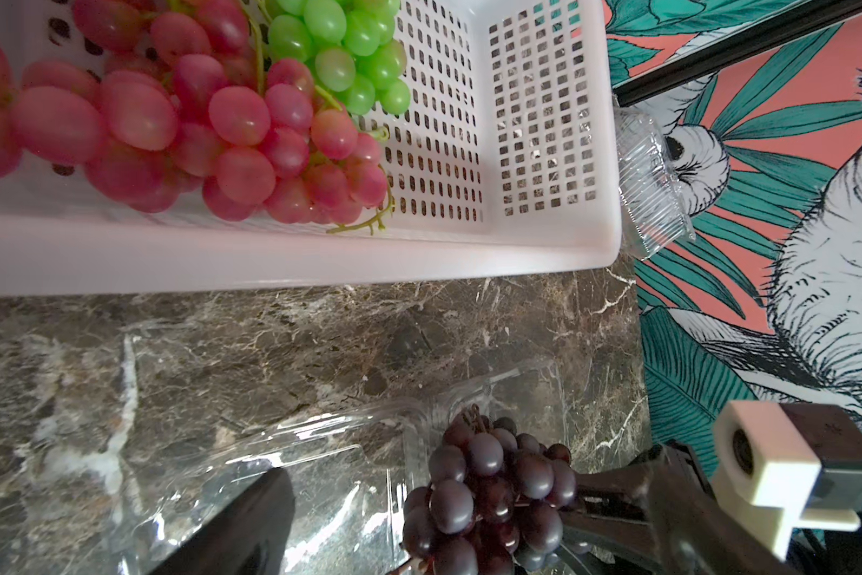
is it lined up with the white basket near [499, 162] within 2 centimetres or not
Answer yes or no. No
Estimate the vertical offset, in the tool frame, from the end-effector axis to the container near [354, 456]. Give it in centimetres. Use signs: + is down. 10.1
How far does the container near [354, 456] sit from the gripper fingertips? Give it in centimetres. 15.1
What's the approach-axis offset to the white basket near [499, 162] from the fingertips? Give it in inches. 10.7
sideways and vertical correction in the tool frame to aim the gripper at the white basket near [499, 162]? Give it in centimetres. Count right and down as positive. (2.9, -2.7)
